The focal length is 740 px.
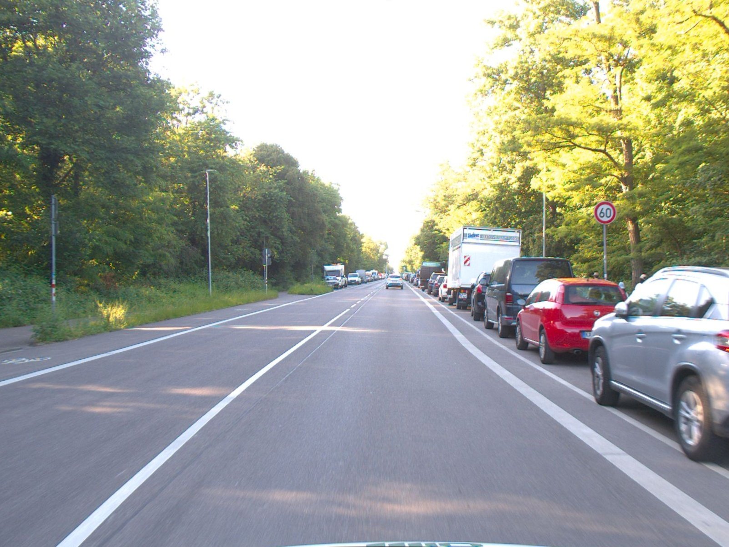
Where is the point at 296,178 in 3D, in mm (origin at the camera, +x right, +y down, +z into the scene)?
(-7145, -9505, 77859)

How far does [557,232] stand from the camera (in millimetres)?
40543

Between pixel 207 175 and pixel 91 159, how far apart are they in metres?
26.9

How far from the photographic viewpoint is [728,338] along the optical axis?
5.92 m

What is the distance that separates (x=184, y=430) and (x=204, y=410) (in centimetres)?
95

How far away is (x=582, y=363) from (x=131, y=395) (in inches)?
312

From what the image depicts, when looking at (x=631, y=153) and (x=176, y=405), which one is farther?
(x=631, y=153)

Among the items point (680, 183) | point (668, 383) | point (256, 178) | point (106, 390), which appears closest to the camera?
point (668, 383)

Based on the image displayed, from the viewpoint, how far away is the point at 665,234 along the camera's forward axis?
30.1m

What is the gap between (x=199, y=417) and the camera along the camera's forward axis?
7890mm

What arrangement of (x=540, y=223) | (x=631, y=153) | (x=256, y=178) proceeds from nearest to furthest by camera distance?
(x=631, y=153) < (x=540, y=223) < (x=256, y=178)

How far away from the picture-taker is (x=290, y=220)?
7464 cm

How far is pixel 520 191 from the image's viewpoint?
1838 inches

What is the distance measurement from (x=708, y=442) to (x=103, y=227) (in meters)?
33.1

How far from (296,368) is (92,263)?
2613 centimetres

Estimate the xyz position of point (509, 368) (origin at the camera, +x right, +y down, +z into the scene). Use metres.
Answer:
(2.42, 1.52, 12.26)

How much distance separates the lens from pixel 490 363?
13.1m

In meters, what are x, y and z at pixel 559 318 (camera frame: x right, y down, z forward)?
(3.39, 0.74, 12.73)

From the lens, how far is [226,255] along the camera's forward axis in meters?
61.9

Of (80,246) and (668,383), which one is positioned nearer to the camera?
(668,383)

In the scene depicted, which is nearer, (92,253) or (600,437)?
(600,437)

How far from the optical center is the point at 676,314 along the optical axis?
7.07m

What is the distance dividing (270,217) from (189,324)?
4912 cm
